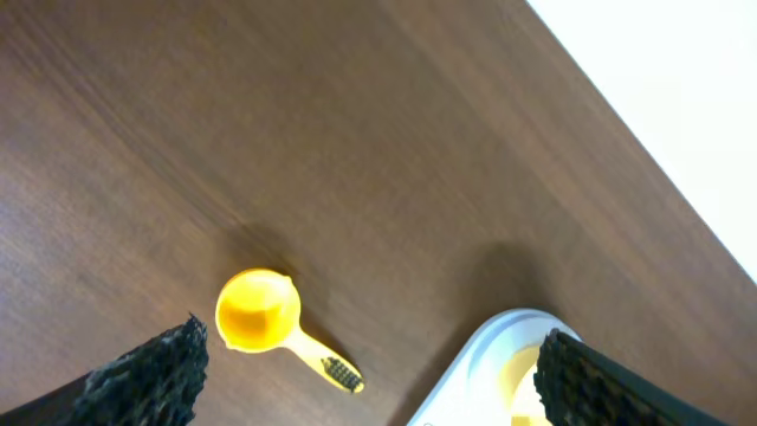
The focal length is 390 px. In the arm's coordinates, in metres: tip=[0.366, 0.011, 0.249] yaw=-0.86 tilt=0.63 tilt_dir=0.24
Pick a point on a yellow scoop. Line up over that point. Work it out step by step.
Yellow scoop: pixel (258, 307)
Spot straight below the gripper: (290, 279)
Offset right in the picture ≈ -0.024 m
Offset up in the picture ≈ -0.024 m
Picture right, in the arm's axes = (cos(yaw), sin(yaw)) = (cos(-0.86), sin(-0.86)) = (0.652, -0.758)
Picture up, in the arm's axes = (-sin(yaw), cos(yaw)) = (0.758, 0.652)
Move = offset right · picture right + offset up · picture up = -0.024 · (0.652, -0.758) + (-0.024) · (0.758, 0.652) = (-0.034, 0.003) m
Target = tip + move = (0.366, 0.011) + (-0.034, 0.003) = (0.332, 0.014) m
Distance to move = √((-0.034)² + 0.003²) = 0.034 m
Lined up already (within 0.02 m)? 0.034 ≥ 0.02, so no
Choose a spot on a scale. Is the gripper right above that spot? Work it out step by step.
Scale: pixel (474, 389)
Spot straight below the gripper: (290, 279)
Offset right in the picture ≈ 0.169 m
Offset up in the picture ≈ -0.103 m
Picture right, in the arm's axes = (cos(yaw), sin(yaw)) = (cos(-0.86), sin(-0.86)) = (0.652, -0.758)
Picture up, in the arm's axes = (-sin(yaw), cos(yaw)) = (0.758, 0.652)
Move = offset right · picture right + offset up · picture up = 0.169 · (0.652, -0.758) + (-0.103) · (0.758, 0.652) = (0.032, -0.195) m
Target = tip + move = (0.366, 0.011) + (0.032, -0.195) = (0.398, -0.184) m
Distance to move = √(0.032² + (-0.195)²) = 0.198 m
Lined up (within 0.02 m)? 0.198 ≥ 0.02, so no
